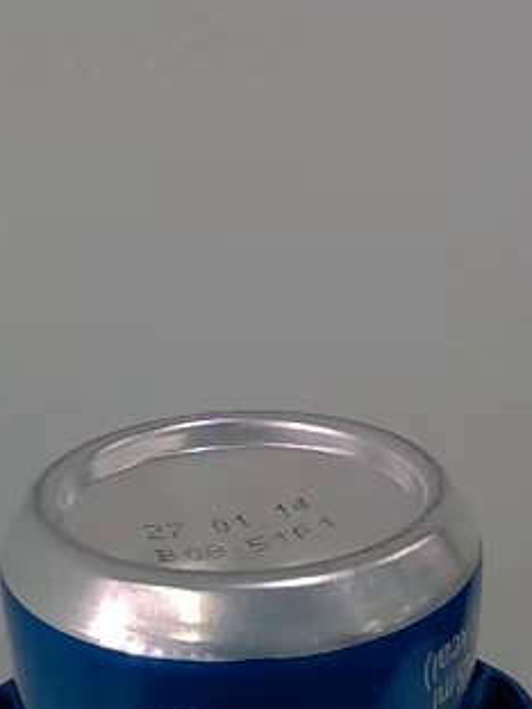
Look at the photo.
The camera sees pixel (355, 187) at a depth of 10 inches.
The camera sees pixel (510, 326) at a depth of 11 inches.
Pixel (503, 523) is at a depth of 11 inches.
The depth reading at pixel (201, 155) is 9 inches.
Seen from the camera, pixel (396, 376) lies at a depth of 10 inches.
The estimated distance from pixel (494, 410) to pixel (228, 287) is 4 inches.
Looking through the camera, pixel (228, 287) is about 9 inches away.
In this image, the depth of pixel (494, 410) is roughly 11 inches.
